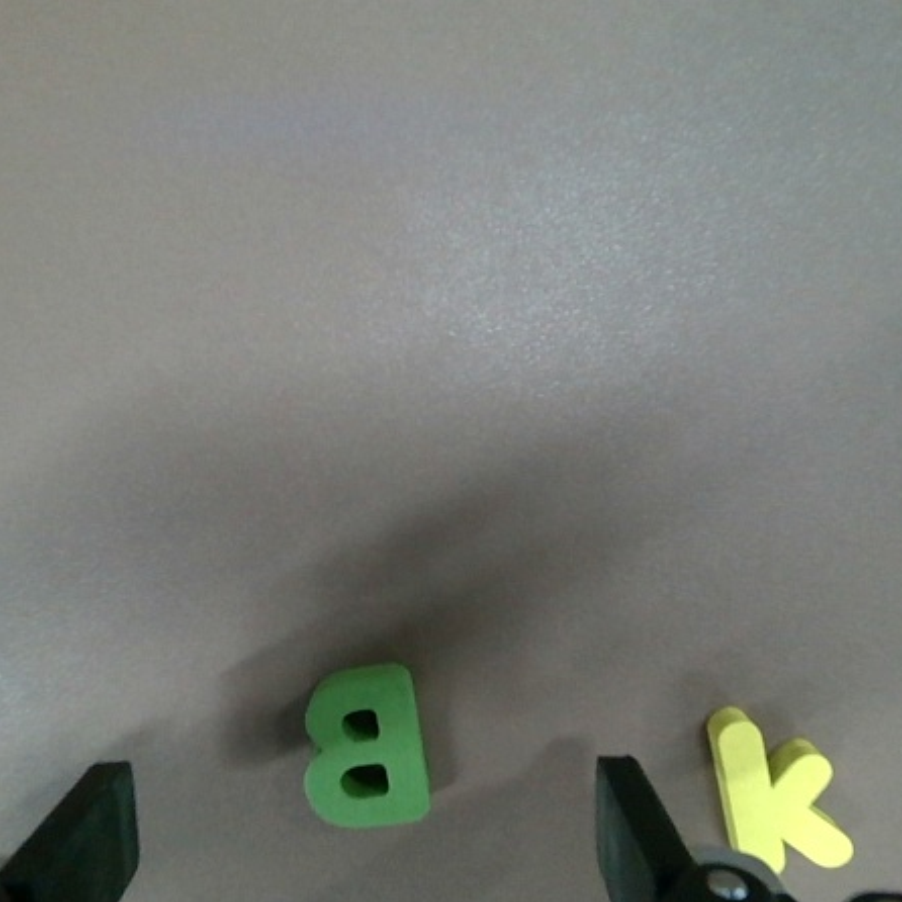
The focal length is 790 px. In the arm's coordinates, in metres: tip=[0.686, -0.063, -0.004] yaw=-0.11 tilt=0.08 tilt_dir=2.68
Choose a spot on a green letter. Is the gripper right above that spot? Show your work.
Green letter: at (367, 775)
Where the gripper would land: (367, 771)
Error right in the picture ≈ 0.000 m
Error up in the picture ≈ -0.001 m
Picture right, in the arm's axes = (cos(yaw), sin(yaw)) = (cos(-0.11), sin(-0.11)) = (0.994, -0.110)
Picture up, in the arm's axes = (-sin(yaw), cos(yaw)) = (0.110, 0.994)
Move = error right × picture right + error up × picture up = 0.000 × (0.994, -0.110) + (-0.001) × (0.110, 0.994) = (0.000, -0.001) m
Goal = tip + move = (0.686, -0.063) + (0.000, -0.001) = (0.686, -0.064) m
Length of the move = √(0.000² + (-0.001)²) = 0.001 m
Lined up (within 0.02 m)? 0.001 < 0.02, so yes
